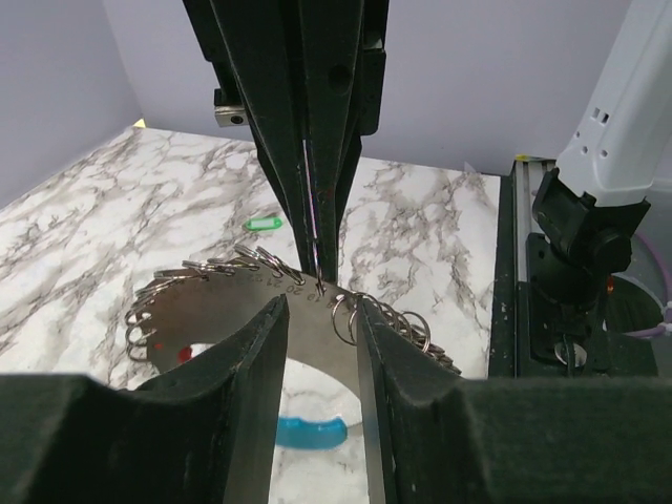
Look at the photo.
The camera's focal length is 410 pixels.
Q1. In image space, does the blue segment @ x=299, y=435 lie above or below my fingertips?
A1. below

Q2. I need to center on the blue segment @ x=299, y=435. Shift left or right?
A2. left

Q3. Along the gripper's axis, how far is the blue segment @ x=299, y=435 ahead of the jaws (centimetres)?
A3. 2.1

